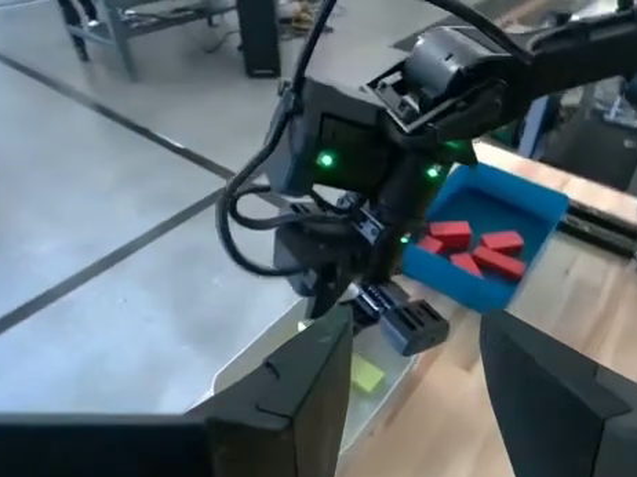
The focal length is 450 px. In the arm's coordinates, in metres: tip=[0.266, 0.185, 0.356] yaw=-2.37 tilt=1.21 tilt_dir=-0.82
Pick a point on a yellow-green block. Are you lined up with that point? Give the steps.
Yellow-green block: pixel (367, 377)
Going straight down, the gripper lands: below the picture
Error right in the picture ≈ -0.016 m
Error up in the picture ≈ 0.217 m
Picture right, in the arm's axes = (cos(yaw), sin(yaw)) = (cos(-2.37), sin(-2.37)) = (-0.717, -0.697)
Picture up, in the arm's axes = (-sin(yaw), cos(yaw)) = (0.697, -0.717)
Move = error right * picture right + error up * picture up = -0.016 * (-0.717, -0.697) + 0.217 * (0.697, -0.717) = (0.163, -0.144) m
Goal = tip + move = (0.266, 0.185) + (0.163, -0.144) = (0.429, 0.041) m
Distance to move = sqrt(0.163^2 + (-0.144)^2) = 0.217 m
Lined up (within 0.02 m)? 0.217 >= 0.02, so no
